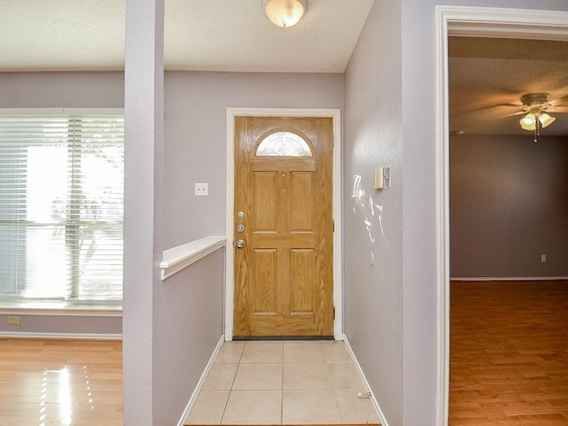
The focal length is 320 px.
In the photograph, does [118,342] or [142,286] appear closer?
[142,286]

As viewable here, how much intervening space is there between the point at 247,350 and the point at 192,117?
2.14m

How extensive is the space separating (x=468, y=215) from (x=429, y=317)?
4615 mm

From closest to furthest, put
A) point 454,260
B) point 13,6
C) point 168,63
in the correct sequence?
1. point 13,6
2. point 168,63
3. point 454,260

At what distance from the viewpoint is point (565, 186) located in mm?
5330

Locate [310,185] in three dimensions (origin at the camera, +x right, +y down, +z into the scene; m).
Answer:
(0.25, -0.26, 2.95)

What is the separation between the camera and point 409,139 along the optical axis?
145 cm

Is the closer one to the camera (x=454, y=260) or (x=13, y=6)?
(x=13, y=6)

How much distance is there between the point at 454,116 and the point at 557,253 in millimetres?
3360

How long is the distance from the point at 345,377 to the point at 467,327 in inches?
69.9

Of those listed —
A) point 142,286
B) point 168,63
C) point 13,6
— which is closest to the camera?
point 142,286

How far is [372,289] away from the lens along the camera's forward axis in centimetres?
198

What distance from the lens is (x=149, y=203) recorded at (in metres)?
1.37

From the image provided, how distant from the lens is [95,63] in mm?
2858

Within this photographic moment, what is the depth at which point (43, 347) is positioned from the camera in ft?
9.21

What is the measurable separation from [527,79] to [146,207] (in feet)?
12.0

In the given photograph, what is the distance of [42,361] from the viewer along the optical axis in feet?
8.36

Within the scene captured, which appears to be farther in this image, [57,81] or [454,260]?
[454,260]

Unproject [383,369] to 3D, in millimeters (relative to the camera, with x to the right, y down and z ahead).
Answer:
(553, 869, 1745)

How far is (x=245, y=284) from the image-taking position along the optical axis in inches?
116

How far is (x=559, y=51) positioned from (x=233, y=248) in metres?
3.11

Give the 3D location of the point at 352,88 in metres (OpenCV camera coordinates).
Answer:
(0.56, -1.01, 2.56)

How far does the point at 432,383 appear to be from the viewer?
4.76ft
